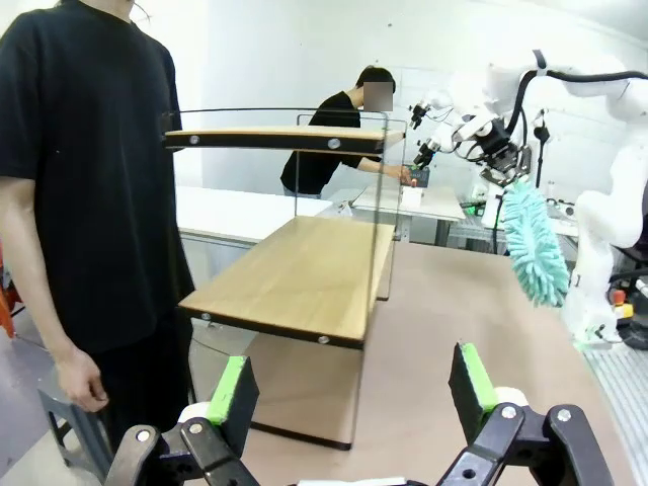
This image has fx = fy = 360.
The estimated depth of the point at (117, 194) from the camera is 51 cm.
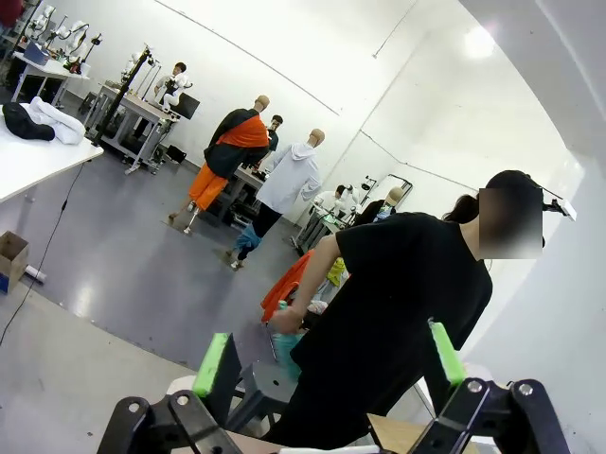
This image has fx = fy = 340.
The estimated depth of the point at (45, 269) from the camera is 170 cm.
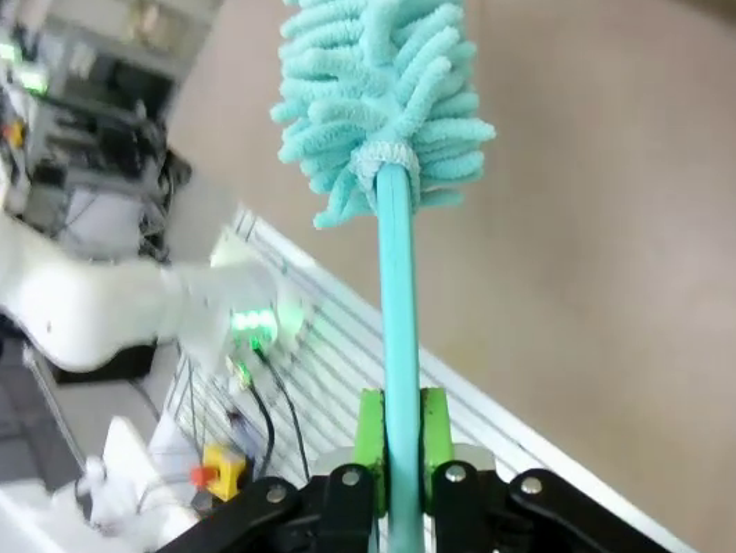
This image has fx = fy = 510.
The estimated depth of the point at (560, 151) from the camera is 41 cm.
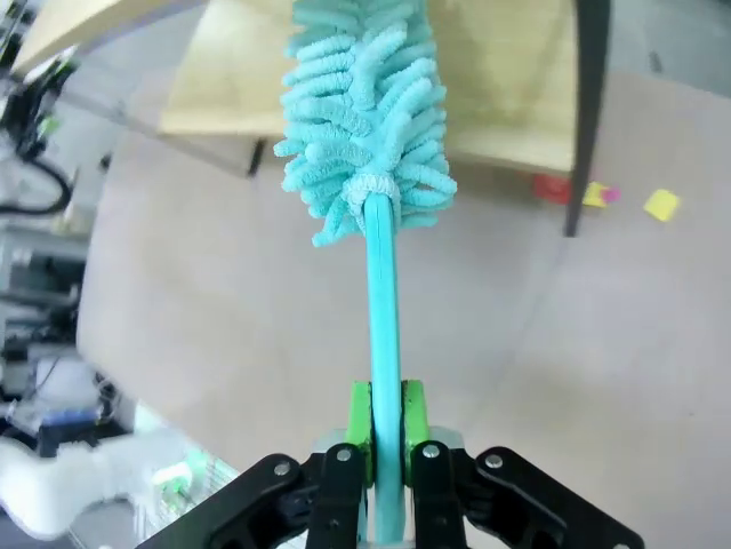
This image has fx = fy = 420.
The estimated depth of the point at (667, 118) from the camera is 29 cm.
